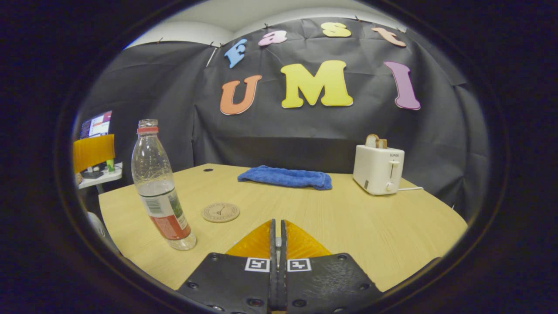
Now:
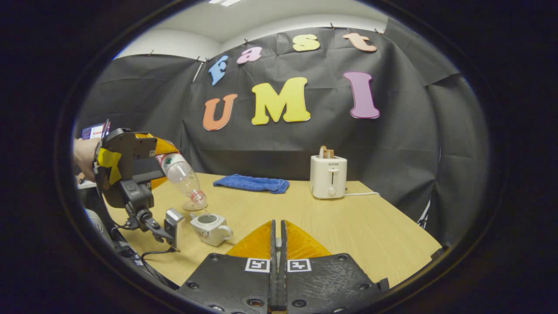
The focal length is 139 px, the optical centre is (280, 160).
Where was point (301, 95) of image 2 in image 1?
[341, 78]
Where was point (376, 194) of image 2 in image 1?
[421, 189]
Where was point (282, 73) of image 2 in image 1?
[315, 56]
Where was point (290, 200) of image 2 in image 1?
[345, 198]
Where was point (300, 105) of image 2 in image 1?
[341, 89]
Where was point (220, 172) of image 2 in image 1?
[241, 163]
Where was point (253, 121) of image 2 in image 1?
[284, 104]
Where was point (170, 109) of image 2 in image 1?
[180, 94]
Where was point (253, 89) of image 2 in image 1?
[283, 69]
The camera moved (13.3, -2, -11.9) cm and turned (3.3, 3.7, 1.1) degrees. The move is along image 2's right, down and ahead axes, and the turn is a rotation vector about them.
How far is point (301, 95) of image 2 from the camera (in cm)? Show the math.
Same point in image 1: (341, 78)
Lens distortion: too large to triangulate
Depth by eye ≈ 67.0 cm
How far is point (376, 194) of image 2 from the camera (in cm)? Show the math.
Same point in image 1: (421, 189)
Lens distortion: too large to triangulate
Depth by eye ≈ 46.4 cm
